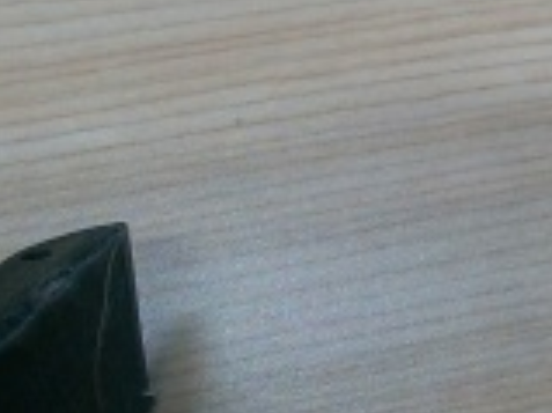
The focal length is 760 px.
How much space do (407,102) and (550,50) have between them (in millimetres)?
25

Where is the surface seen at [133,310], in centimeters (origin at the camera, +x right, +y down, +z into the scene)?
(-1.5, 1.2, 8.9)

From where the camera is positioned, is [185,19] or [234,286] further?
[185,19]

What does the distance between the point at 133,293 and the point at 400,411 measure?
0.035m

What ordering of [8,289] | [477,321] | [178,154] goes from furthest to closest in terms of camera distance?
[178,154]
[477,321]
[8,289]

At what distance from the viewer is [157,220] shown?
0.113 metres

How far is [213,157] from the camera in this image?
11.6cm

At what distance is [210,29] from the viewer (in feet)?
0.419

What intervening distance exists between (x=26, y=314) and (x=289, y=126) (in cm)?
5.6

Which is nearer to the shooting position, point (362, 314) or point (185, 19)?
point (362, 314)

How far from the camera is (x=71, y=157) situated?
12.0 cm

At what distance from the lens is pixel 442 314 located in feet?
0.323

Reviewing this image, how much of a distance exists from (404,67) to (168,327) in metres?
0.053

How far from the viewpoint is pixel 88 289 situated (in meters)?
0.080

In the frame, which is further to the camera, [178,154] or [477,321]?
[178,154]

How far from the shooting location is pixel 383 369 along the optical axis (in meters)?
0.097

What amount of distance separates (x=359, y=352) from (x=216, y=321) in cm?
2.0

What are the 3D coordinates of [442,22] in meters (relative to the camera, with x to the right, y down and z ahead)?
(0.027, -0.030, 0.121)

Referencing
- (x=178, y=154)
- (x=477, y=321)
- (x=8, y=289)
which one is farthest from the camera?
(x=178, y=154)

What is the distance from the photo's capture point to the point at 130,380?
89mm

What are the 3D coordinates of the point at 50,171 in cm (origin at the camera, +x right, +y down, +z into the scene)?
(-3.2, -0.5, 12.0)

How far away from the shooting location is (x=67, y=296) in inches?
3.01
